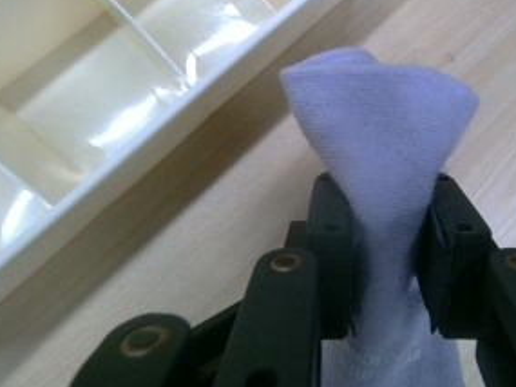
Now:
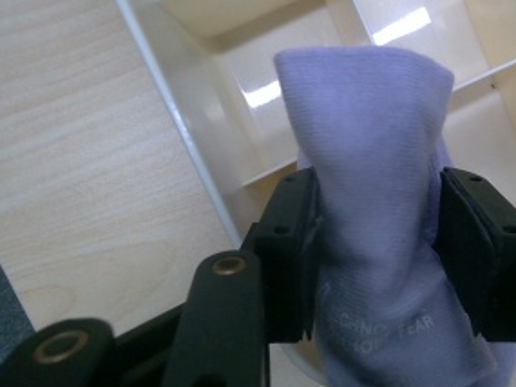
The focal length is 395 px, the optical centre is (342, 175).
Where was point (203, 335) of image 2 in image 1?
on the gripper
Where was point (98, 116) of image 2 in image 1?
out of view
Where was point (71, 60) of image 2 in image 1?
out of view
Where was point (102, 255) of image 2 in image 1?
out of view
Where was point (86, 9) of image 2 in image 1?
out of view
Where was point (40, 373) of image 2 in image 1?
on the gripper
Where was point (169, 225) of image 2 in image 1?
out of view
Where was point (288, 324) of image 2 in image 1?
on the gripper
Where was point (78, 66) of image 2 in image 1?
out of view
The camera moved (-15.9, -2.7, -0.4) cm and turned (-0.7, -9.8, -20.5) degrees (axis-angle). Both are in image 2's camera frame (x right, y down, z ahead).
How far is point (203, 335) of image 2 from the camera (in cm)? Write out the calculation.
Match in image 1: it moves with the camera, so can't triangulate
Depth by eye ≈ 5.4 cm
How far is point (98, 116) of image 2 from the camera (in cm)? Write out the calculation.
Match in image 1: out of view, so can't triangulate
Depth by eye ≈ 16.9 cm
